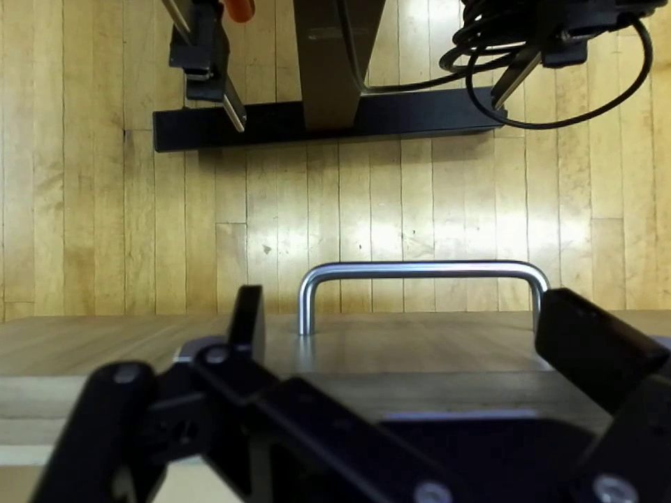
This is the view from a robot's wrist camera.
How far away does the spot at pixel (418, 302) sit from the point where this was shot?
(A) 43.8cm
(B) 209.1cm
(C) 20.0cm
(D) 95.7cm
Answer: (D)
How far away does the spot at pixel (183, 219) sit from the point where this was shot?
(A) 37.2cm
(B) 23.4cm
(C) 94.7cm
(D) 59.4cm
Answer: (C)
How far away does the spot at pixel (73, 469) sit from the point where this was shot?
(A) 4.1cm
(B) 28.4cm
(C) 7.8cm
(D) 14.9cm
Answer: (C)
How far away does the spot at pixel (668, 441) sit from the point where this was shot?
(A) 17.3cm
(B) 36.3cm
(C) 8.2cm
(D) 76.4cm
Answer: (C)
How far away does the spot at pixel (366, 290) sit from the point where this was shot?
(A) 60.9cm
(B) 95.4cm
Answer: (B)
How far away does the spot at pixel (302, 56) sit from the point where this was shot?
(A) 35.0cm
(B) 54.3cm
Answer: (B)
